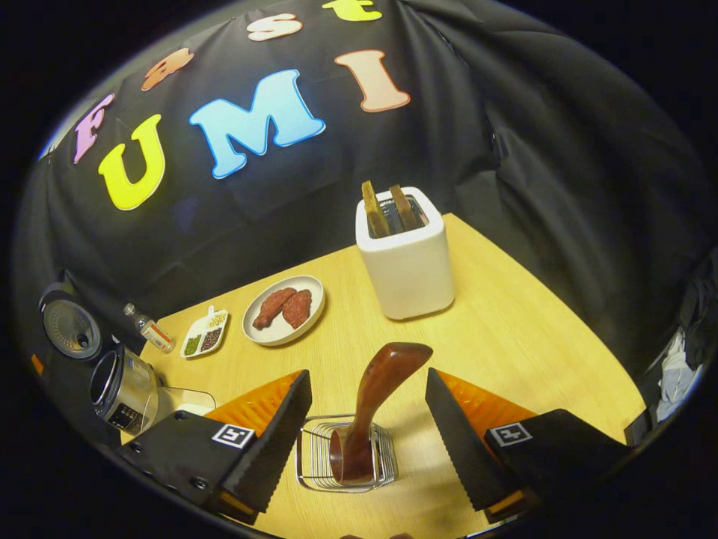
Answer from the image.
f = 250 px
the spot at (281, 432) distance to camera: 0.079 metres.
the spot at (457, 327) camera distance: 0.336 metres.
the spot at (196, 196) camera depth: 0.596 metres.
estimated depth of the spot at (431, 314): 0.377 metres.
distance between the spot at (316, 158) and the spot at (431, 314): 0.602 metres.
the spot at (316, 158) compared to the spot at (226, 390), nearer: The spot at (226, 390).
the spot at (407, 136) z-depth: 0.678 metres.
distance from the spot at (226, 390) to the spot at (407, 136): 0.946 metres.
